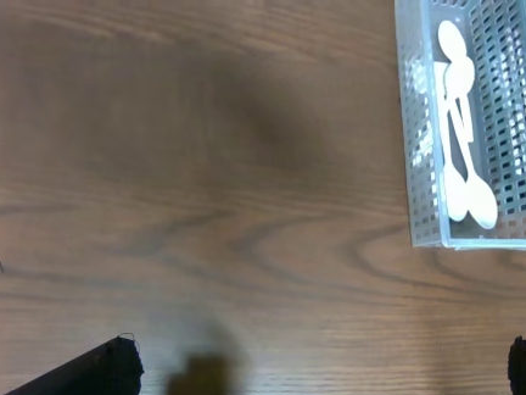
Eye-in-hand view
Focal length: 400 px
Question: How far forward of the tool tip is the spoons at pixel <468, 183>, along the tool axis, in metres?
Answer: About 0.362 m.

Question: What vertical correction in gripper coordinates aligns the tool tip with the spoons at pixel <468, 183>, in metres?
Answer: Down: 0.092 m.

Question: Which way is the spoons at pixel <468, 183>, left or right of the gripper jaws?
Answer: Right.

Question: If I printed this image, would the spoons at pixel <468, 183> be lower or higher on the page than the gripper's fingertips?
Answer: Higher.

